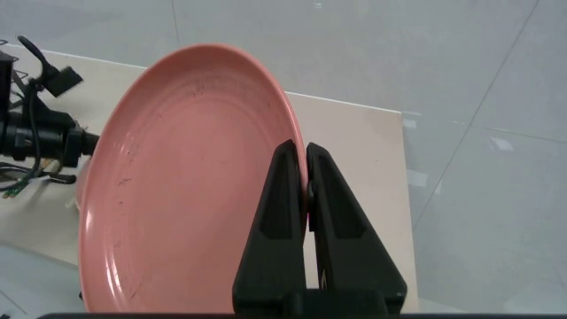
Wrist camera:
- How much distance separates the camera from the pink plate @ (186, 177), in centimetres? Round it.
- 16 centimeters
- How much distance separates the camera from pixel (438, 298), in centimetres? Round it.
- 113 centimeters
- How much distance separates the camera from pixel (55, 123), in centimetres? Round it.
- 37 centimeters
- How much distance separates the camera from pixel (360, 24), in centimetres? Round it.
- 61 centimeters
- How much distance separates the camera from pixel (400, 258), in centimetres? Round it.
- 39 centimeters
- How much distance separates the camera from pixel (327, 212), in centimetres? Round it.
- 9 centimeters
